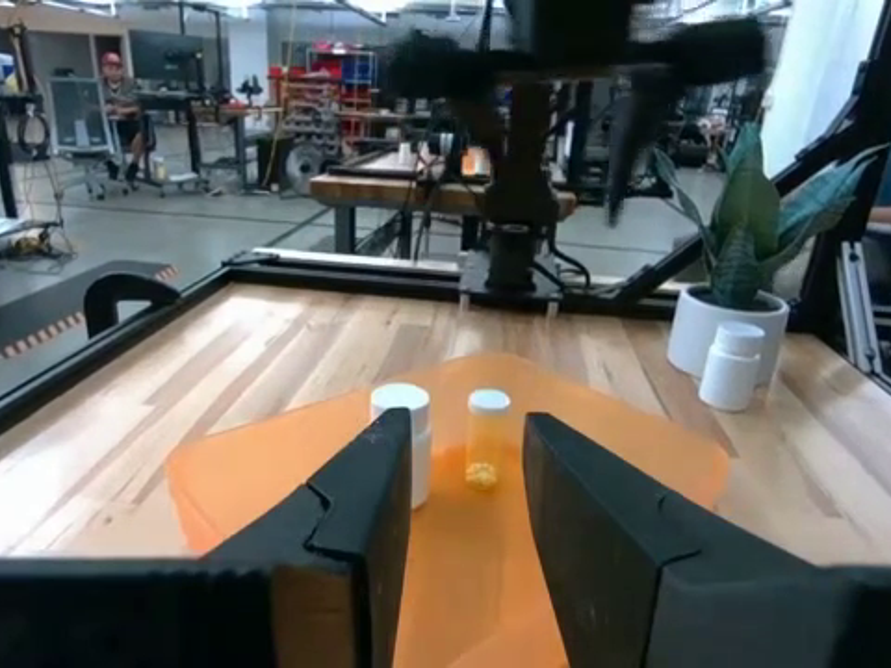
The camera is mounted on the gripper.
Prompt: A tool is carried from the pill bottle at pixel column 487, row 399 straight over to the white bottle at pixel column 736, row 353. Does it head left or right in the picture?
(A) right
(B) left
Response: A

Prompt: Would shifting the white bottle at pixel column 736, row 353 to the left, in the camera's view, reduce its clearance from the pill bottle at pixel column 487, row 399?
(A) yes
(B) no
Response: A

